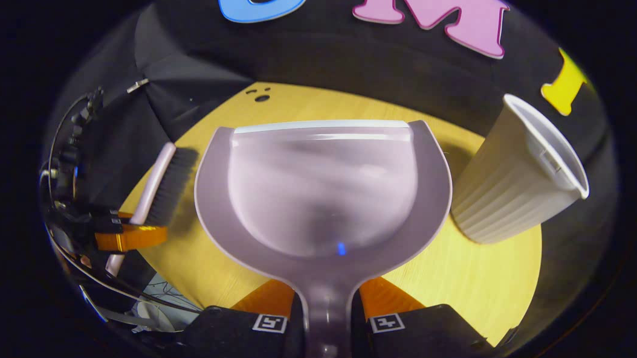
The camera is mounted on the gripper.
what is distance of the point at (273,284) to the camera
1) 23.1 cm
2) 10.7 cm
2) 10.7 cm

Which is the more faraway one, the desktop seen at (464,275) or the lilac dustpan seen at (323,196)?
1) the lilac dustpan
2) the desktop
2) the desktop

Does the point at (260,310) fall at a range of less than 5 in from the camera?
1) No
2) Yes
2) Yes

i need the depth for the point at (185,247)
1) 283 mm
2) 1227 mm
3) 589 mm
1) 283 mm

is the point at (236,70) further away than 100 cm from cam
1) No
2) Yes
1) No

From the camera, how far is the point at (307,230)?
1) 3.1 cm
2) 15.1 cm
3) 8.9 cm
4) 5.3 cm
2) 15.1 cm

